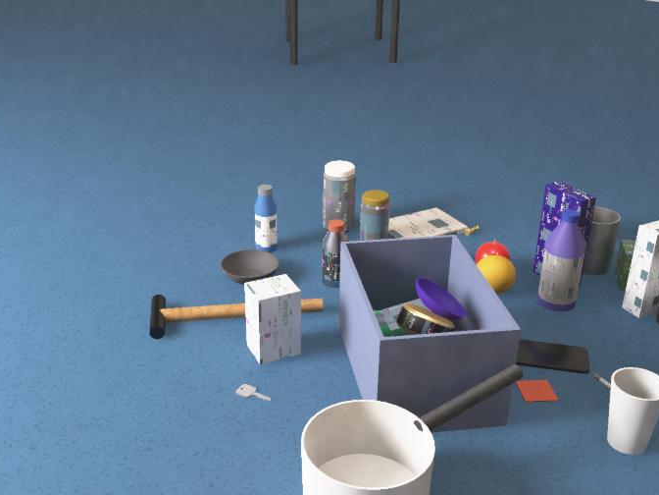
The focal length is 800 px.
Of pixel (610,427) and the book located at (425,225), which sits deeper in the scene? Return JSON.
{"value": "book located at (425,225)"}
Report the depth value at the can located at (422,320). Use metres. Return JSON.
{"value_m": 1.21}
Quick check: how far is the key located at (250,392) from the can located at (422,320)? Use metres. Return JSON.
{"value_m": 0.29}
